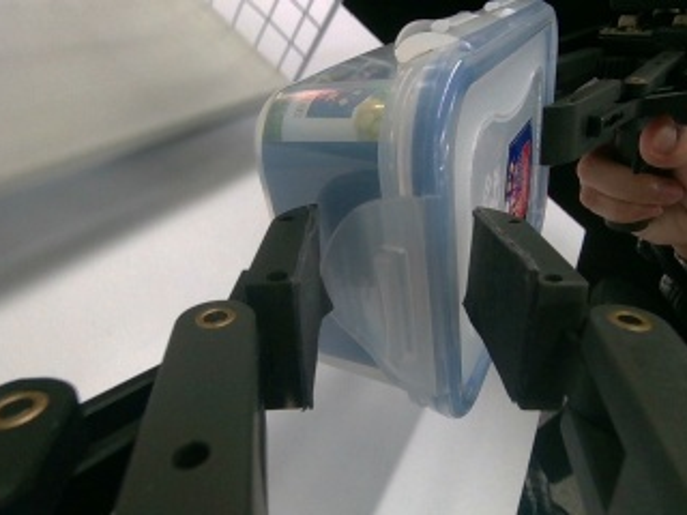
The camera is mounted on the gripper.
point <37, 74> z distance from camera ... 9.7 inches.
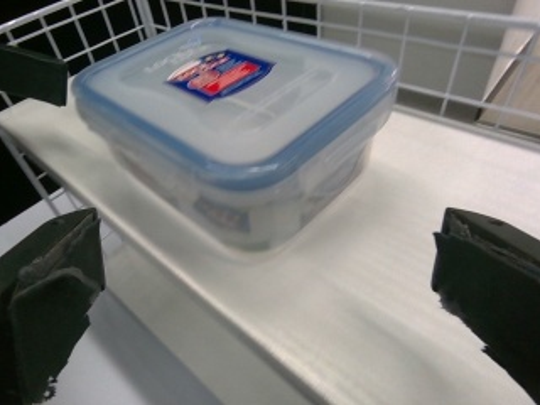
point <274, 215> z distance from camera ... 5.1 inches.
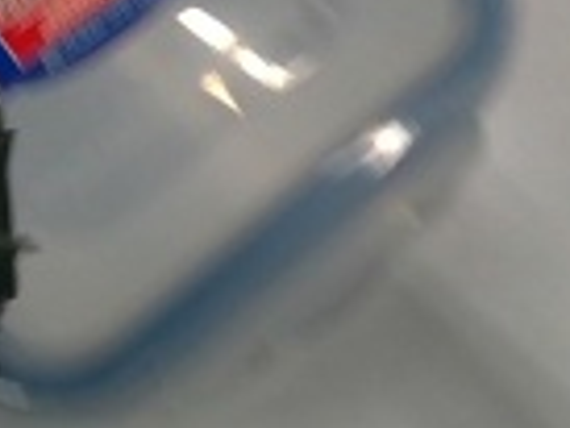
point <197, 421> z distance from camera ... 6.2 inches.
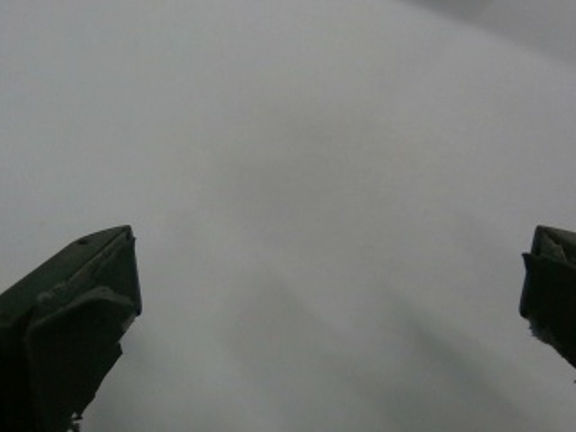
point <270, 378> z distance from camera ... 4.7 inches.
